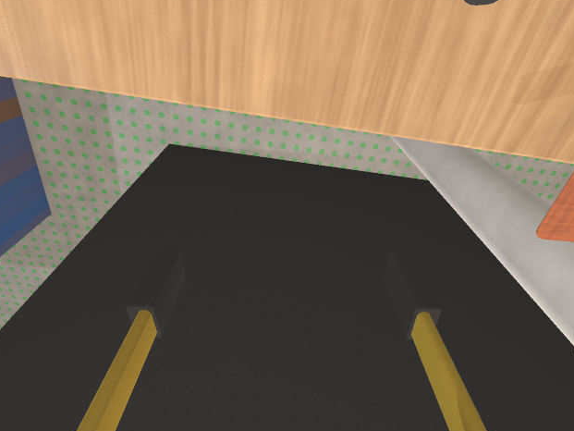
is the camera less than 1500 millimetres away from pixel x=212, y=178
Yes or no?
yes

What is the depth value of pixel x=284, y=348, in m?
Estimated at 0.443 metres.

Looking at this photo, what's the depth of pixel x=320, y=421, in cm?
It's about 36.9 centimetres away.

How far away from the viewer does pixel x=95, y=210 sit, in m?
Pixel x=95, y=210 sits about 1.122 metres away.

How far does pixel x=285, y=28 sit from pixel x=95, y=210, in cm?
It's about 117.1 centimetres.

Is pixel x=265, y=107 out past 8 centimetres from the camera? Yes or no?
yes

